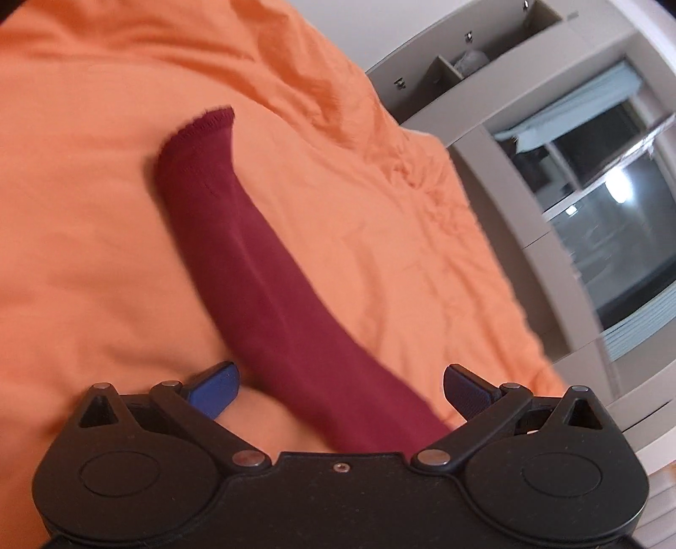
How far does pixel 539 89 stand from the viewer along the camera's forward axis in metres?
1.289

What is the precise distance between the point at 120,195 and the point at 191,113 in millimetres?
107

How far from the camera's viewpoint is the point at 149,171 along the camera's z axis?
0.140 m

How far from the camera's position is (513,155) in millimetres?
1566

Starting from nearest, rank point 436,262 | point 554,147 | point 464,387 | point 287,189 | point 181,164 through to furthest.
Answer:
point 464,387 → point 181,164 → point 287,189 → point 436,262 → point 554,147

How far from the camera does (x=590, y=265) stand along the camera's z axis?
194.0 centimetres

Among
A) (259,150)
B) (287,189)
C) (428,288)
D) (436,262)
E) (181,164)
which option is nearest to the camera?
(181,164)

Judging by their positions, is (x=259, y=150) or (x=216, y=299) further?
(x=259, y=150)

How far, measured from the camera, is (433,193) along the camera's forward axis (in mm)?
969

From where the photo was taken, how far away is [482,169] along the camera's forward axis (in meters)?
1.515

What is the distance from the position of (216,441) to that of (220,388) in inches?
2.29

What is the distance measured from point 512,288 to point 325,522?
190.6 centimetres

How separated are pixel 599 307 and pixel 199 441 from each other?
2859 mm

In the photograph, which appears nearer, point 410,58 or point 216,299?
point 216,299

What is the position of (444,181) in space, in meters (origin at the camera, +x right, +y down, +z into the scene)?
(0.355, -0.382, 1.016)

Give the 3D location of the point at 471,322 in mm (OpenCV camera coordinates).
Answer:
(306, 74, 705)

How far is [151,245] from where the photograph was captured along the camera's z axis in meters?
0.124

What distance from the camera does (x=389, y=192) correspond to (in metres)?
0.649

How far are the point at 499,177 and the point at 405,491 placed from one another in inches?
70.00

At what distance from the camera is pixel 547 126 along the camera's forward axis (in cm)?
154.1

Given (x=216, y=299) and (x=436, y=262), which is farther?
(x=436, y=262)

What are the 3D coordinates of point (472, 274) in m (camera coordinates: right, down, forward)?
(0.378, -0.047, 0.864)

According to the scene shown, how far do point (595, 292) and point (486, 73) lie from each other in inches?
73.26
